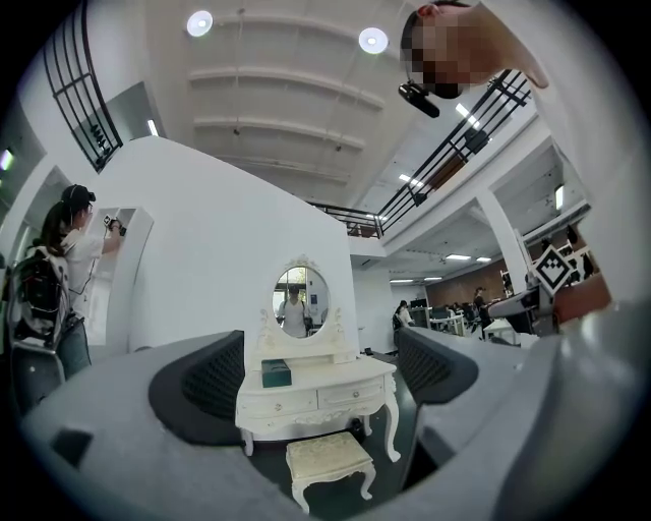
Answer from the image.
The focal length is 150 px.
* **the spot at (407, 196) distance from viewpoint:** 11.7 ft.
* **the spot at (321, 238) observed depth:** 4.8 ft.
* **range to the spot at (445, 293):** 19.1 ft.
